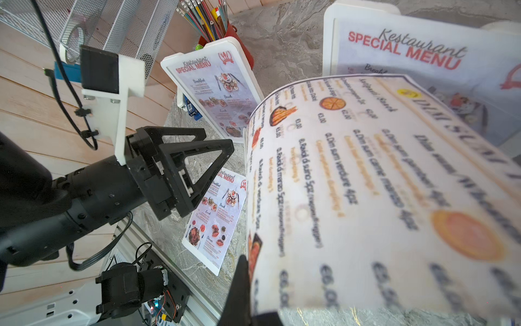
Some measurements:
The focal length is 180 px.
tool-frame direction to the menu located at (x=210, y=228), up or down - down
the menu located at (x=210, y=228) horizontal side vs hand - left
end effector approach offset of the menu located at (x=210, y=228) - 266 millimetres
